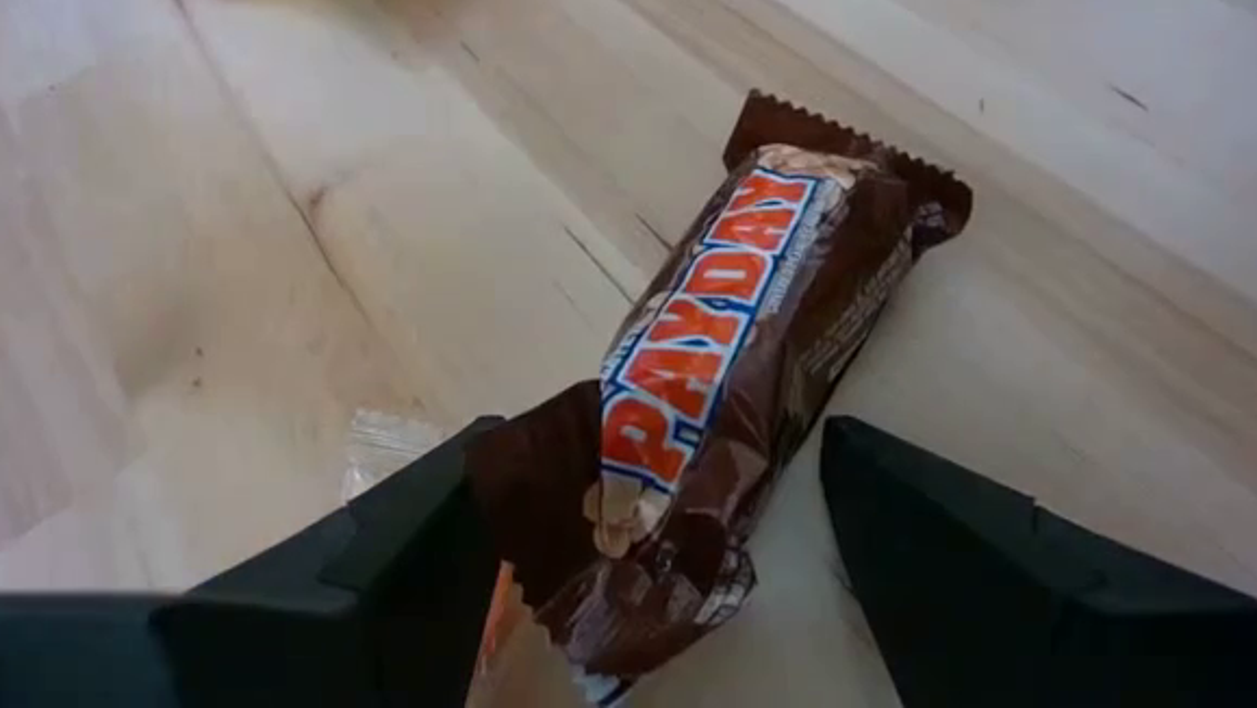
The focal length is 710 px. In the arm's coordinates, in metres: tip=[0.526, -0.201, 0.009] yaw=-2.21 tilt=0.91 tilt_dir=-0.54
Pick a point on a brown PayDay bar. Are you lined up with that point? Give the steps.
Brown PayDay bar: at (621, 478)
Going straight down, the gripper lands at: (670, 446)
Error right in the image ≈ -0.006 m
Error up in the image ≈ -0.012 m
Image right, in the arm's axes = (cos(yaw), sin(yaw)) = (cos(-2.21), sin(-2.21)) = (-0.597, -0.803)
Image up, in the arm's axes = (-sin(yaw), cos(yaw)) = (0.803, -0.597)
Move = error right · image right + error up · image up = -0.006 · (-0.597, -0.803) + (-0.012) · (0.803, -0.597) = (-0.006, 0.012) m
New position = tip + move = (0.526, -0.201) + (-0.006, 0.012) = (0.520, -0.189) m
Length of the move = √((-0.006)² + 0.012²) = 0.013 m
Lined up (within 0.02 m)? 0.013 < 0.02, so yes
